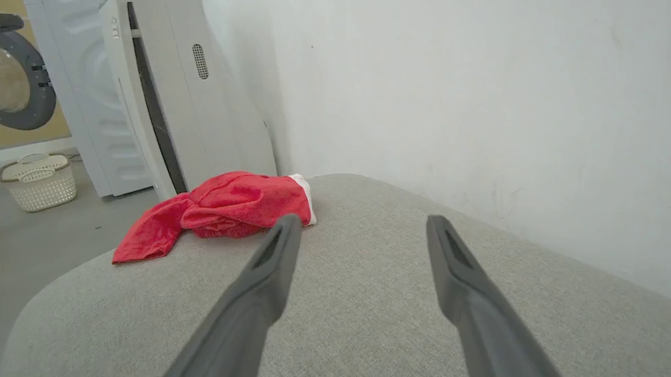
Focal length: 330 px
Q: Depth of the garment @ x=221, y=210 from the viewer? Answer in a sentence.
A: Seen from the camera, the garment @ x=221, y=210 lies at a depth of 39 cm.
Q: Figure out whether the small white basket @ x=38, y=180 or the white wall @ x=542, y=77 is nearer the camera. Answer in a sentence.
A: Of the white wall @ x=542, y=77 and the small white basket @ x=38, y=180, nearest the camera position is the white wall.
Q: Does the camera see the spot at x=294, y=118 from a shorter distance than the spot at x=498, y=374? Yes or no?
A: No.
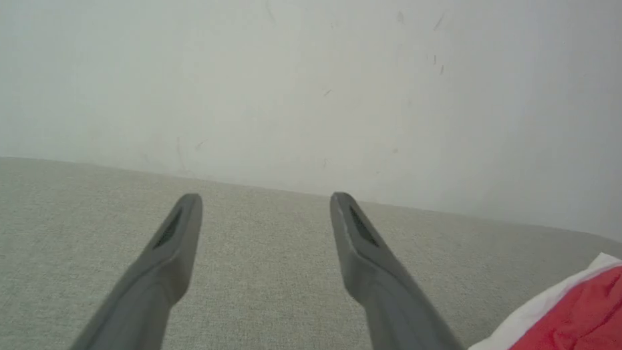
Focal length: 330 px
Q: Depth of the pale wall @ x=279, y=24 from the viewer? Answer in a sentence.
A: Seen from the camera, the pale wall @ x=279, y=24 lies at a depth of 49 cm.
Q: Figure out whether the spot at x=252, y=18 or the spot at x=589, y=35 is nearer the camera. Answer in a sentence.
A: Of the spot at x=589, y=35 and the spot at x=252, y=18, nearest the camera position is the spot at x=252, y=18.
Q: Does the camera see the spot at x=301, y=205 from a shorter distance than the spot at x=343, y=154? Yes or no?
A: Yes.
